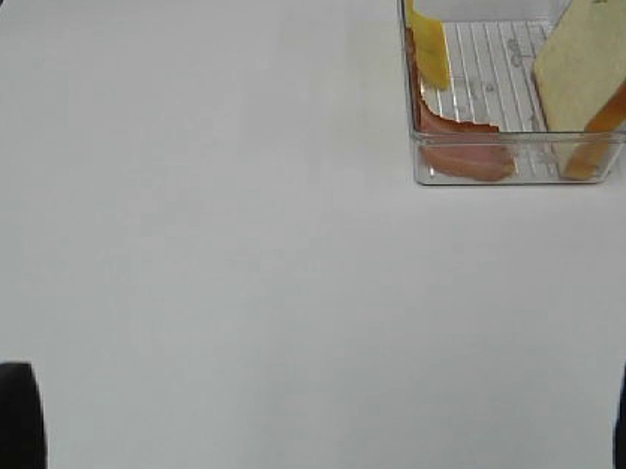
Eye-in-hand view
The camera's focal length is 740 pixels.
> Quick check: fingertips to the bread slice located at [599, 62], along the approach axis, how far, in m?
Approximately 0.345 m.
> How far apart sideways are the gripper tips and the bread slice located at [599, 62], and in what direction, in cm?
16.7 cm to the right to line up with the bread slice located at [599, 62].
